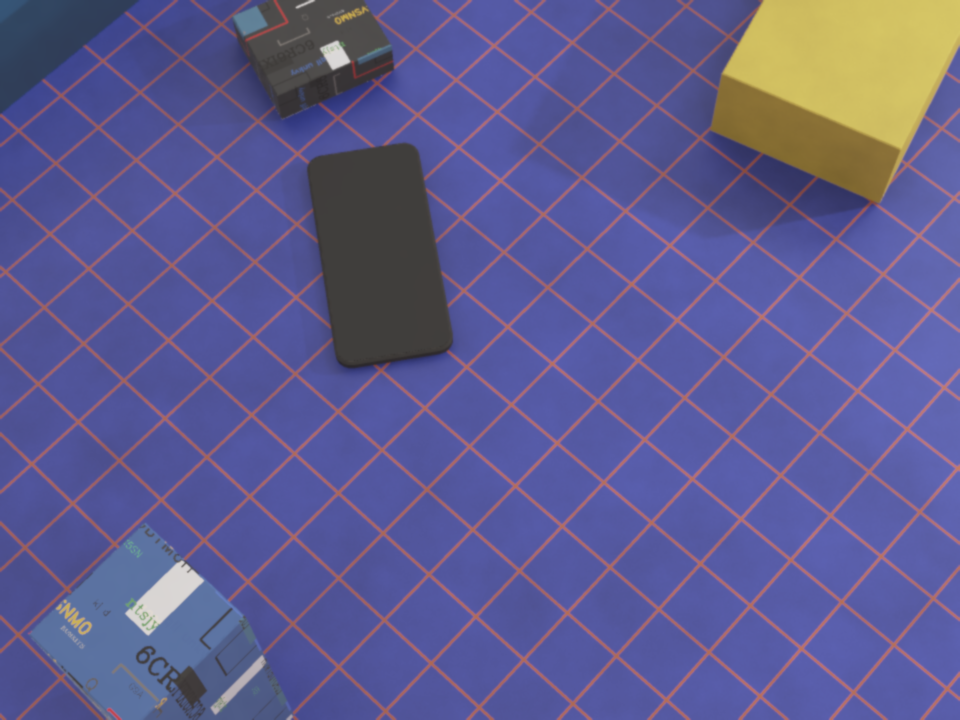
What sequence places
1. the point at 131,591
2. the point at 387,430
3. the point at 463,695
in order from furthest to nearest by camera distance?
1. the point at 387,430
2. the point at 463,695
3. the point at 131,591

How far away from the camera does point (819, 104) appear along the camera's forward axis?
1044mm

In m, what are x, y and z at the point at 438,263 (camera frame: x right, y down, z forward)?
(-0.026, -0.061, 1.068)

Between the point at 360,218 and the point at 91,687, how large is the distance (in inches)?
16.04

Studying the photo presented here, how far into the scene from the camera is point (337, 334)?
104.7 cm

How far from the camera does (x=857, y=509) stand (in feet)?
3.290

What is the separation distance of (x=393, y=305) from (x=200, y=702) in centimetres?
32.5

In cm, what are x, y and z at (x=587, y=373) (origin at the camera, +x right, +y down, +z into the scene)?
(6.6, 0.8, 104.3)

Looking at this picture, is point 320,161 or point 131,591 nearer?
point 131,591

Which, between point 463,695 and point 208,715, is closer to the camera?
point 208,715

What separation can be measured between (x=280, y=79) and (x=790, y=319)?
361 millimetres

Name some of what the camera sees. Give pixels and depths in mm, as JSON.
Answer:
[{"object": "phone", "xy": [379, 256], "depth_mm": 1070}]

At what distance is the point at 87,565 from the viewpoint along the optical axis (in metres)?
0.996

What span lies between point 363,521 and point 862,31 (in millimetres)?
436

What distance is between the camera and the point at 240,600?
0.985m

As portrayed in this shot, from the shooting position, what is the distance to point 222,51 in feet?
3.763

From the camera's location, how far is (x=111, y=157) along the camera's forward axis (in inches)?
43.82

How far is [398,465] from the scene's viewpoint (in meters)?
1.019
